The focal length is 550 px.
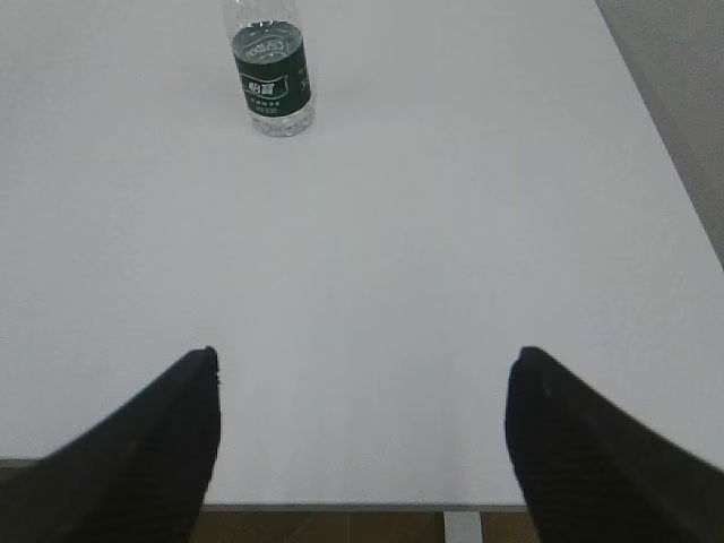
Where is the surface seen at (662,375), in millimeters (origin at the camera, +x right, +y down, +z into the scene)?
(190, 79, 358)

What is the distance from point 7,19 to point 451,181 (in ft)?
1.70

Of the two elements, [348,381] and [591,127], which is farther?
[591,127]

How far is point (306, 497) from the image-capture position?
0.32 meters

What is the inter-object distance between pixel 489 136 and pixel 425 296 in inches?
7.21

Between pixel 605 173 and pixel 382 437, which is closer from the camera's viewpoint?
pixel 382 437

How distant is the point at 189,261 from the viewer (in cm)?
41.6

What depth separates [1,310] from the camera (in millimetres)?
391

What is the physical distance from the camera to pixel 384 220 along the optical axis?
0.44 metres

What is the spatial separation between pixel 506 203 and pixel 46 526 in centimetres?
42.1

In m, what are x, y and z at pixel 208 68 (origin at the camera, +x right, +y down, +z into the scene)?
(-0.156, -0.183, 0.559)

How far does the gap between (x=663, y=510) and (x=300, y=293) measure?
0.34 metres

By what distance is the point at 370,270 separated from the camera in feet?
1.34

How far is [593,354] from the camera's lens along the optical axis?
0.37 meters

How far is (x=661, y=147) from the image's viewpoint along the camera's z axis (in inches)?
19.15

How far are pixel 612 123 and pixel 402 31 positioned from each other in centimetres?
23.8

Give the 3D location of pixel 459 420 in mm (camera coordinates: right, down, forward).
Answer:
(58, 103, 341)

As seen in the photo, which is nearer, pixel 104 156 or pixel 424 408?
pixel 424 408

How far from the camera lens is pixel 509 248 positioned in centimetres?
42.2

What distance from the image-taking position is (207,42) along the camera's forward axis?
0.58m

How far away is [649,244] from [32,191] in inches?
19.30
